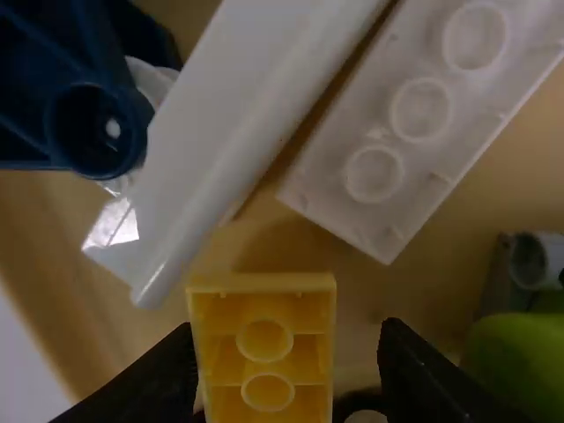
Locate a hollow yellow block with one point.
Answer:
(263, 281)

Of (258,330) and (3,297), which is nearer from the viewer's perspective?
(258,330)

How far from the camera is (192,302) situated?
3.05 inches

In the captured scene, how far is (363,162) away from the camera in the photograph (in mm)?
76

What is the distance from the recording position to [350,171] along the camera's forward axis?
7.7cm

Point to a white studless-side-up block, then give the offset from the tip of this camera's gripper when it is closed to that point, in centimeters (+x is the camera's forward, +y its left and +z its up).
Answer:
(415,114), offset (-2.2, -2.6, 5.6)

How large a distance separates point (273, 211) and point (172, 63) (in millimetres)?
43

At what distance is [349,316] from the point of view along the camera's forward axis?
0.105 metres

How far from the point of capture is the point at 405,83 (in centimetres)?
7.1

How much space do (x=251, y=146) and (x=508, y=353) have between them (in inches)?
2.68

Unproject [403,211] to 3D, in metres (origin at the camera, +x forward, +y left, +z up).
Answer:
(0.080, -0.026, 0.001)

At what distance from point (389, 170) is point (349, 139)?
0.037ft

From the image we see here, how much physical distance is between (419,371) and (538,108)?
2.74 inches

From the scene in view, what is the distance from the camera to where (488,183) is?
91mm

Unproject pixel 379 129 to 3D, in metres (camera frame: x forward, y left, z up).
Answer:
(0.074, -0.019, 0.018)

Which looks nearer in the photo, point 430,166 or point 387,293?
point 430,166

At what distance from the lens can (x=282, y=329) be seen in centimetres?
8.0

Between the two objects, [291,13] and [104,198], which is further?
[104,198]

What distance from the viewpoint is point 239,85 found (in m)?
0.044
